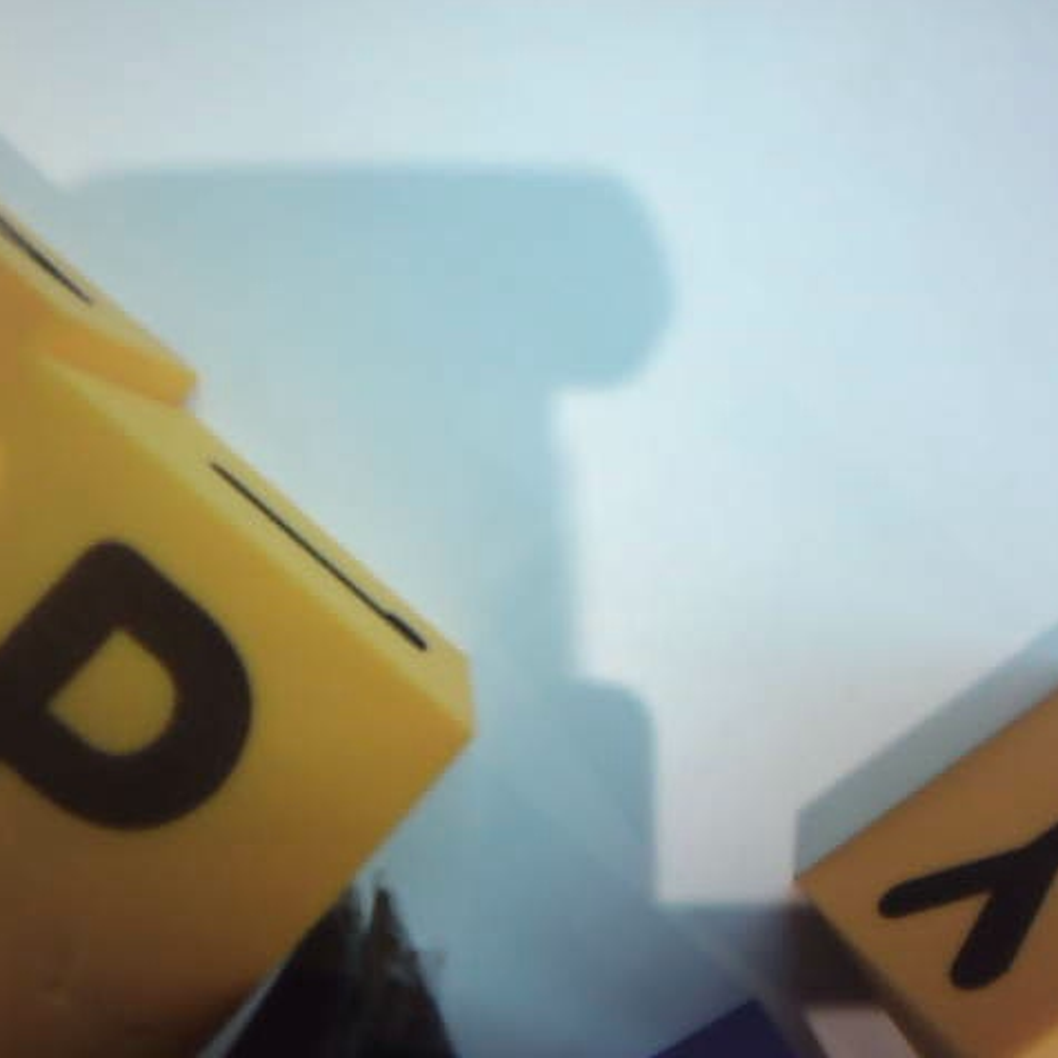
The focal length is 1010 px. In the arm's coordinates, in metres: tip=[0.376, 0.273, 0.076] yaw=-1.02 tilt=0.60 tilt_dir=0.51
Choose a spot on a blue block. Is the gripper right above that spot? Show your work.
Blue block: at (743, 1023)
Going straight down, the gripper lands at: (387, 813)
Error right in the image ≈ 0.048 m
Error up in the image ≈ -0.026 m
Image right, in the arm's axes = (cos(yaw), sin(yaw)) = (cos(-1.02), sin(-1.02)) = (0.523, -0.852)
Image up, in the arm's axes = (-sin(yaw), cos(yaw)) = (0.852, 0.523)
Move = error right · image right + error up · image up = 0.048 · (0.523, -0.852) + (-0.026) · (0.852, 0.523) = (0.003, -0.054) m
Target = tip + move = (0.376, 0.273) + (0.003, -0.054) = (0.379, 0.219) m
Length of the move = √(0.003² + (-0.054)²) = 0.054 m
Lined up (within 0.02 m)? 0.054 ≥ 0.02, so no
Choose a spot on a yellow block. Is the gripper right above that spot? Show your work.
Yellow block: at (994, 903)
Going straight down, the gripper lands at: (387, 813)
Error right in the image ≈ 0.066 m
Error up in the image ≈ -0.002 m
Image right, in the arm's axes = (cos(yaw), sin(yaw)) = (cos(-1.02), sin(-1.02)) = (0.523, -0.852)
Image up, in the arm's axes = (-sin(yaw), cos(yaw)) = (0.852, 0.523)
Move = error right · image right + error up · image up = 0.066 · (0.523, -0.852) + (-0.002) · (0.852, 0.523) = (0.033, -0.057) m
Target = tip + move = (0.376, 0.273) + (0.033, -0.057) = (0.409, 0.216) m
Length of the move = √(0.033² + (-0.057)²) = 0.066 m
Lined up (within 0.02 m)? 0.066 ≥ 0.02, so no
